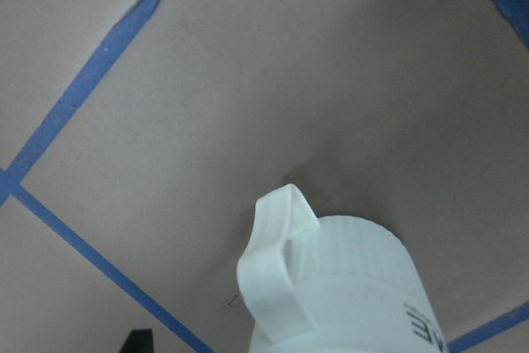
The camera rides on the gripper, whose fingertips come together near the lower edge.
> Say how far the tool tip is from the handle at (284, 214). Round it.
5 cm
